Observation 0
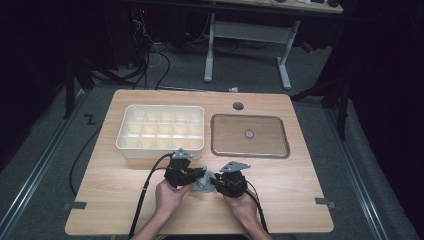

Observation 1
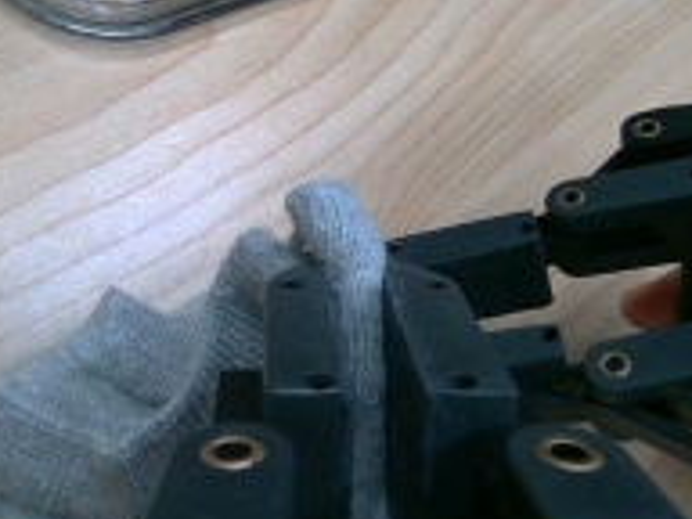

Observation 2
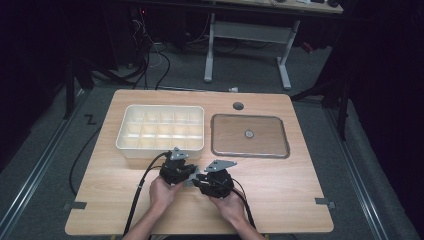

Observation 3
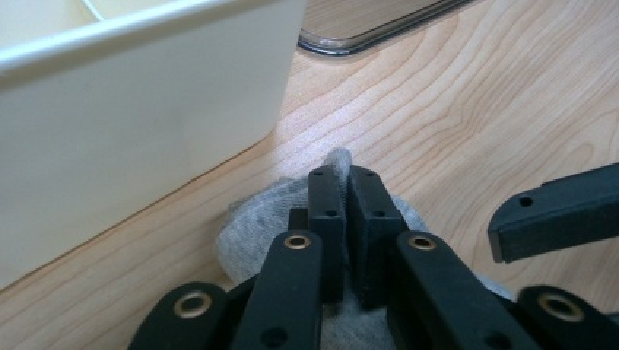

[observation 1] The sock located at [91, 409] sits 121 millimeters from the camera.
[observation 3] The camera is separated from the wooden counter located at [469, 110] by 176 millimeters.
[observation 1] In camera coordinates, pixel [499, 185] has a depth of 217 millimeters.
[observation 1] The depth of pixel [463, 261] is 156 millimeters.
